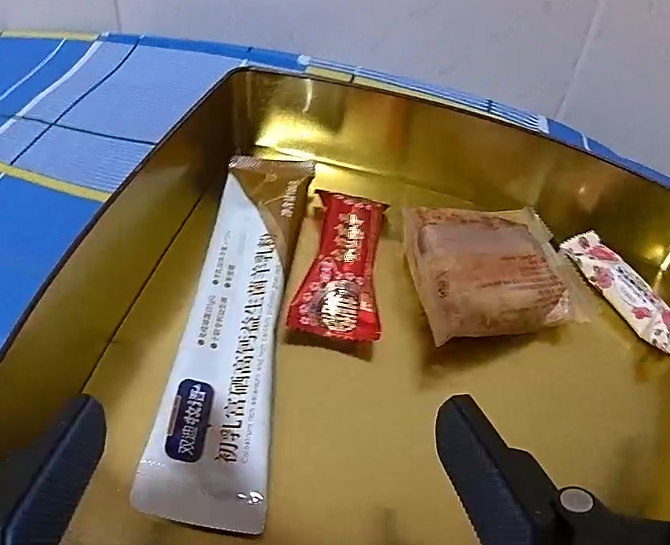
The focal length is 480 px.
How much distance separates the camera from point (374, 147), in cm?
Approximately 24.6cm.

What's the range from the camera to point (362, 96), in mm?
Approximately 227mm.

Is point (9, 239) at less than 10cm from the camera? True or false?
False.

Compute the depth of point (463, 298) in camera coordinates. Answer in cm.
Approximately 18.3cm.

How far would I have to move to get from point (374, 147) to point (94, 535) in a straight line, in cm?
Approximately 21.8cm.

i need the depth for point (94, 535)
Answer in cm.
Approximately 13.2cm.

